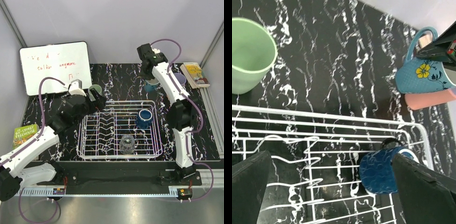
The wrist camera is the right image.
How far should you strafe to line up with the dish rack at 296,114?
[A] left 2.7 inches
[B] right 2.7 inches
A
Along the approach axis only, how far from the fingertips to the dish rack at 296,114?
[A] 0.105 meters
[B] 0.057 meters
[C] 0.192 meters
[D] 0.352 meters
C
